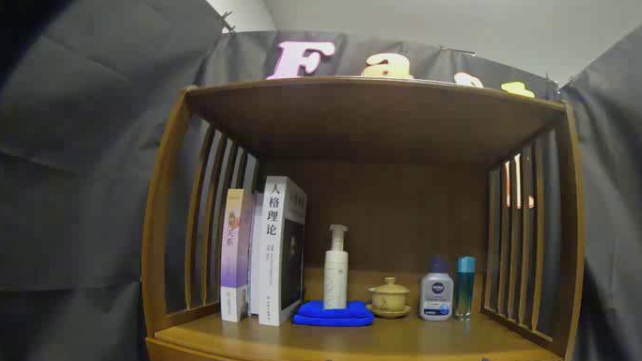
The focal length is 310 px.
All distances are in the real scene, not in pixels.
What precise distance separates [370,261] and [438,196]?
191 mm

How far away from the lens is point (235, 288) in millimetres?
388

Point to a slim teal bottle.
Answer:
(465, 286)

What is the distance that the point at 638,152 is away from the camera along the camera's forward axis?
2.096ft

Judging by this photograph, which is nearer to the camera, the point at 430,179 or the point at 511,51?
the point at 430,179

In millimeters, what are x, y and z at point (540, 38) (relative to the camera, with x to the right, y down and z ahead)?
(1199, -1138, 1384)

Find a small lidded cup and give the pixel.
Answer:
(388, 297)

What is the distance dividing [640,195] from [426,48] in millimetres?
1389

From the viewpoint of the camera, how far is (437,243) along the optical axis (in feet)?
1.711

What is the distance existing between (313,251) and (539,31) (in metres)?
1.978

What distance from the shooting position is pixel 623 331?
437 millimetres

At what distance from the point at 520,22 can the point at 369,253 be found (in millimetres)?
1927

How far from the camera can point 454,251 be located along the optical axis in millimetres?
511

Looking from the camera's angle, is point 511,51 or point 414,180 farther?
point 511,51

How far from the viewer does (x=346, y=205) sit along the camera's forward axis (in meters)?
0.575

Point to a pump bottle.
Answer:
(336, 268)

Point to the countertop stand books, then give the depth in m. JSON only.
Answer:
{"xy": [267, 251], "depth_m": 0.397}

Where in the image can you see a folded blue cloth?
(333,314)

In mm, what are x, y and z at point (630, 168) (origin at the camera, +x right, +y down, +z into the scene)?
(1010, -126, 659)

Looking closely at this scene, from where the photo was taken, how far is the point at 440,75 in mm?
1465

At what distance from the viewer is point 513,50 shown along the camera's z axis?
147.6cm
